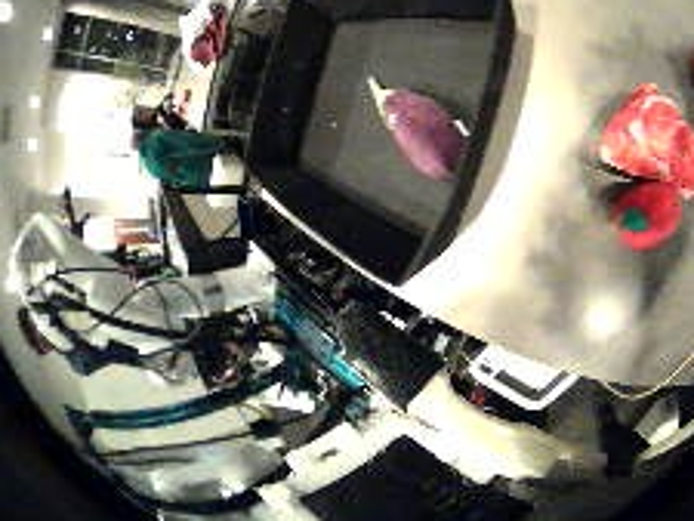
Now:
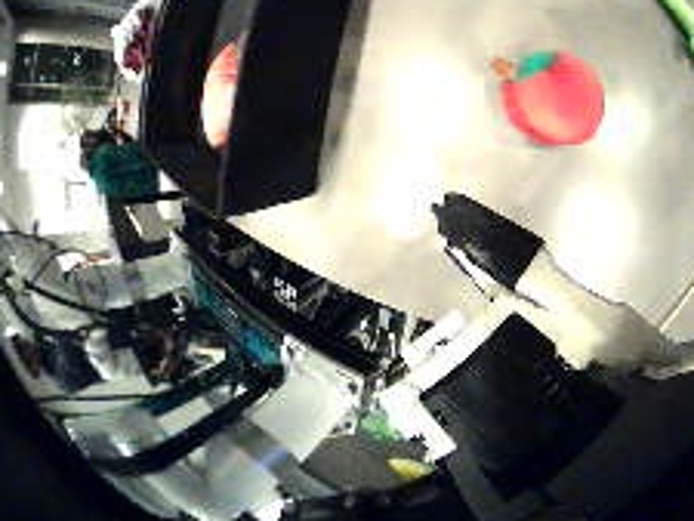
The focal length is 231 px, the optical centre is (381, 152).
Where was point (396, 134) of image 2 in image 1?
[538, 214]
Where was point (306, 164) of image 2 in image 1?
[453, 229]
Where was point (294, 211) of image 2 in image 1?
hidden
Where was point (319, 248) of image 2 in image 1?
[439, 294]
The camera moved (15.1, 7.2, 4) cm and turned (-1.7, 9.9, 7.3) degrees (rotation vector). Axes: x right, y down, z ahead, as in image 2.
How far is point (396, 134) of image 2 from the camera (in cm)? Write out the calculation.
Same point in image 1: (538, 214)
Lens distortion: too large to triangulate
Depth by eye ≈ 26.1 cm
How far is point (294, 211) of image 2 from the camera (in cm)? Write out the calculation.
Same point in image 1: hidden, so can't triangulate
Depth by eye ≈ 33.0 cm
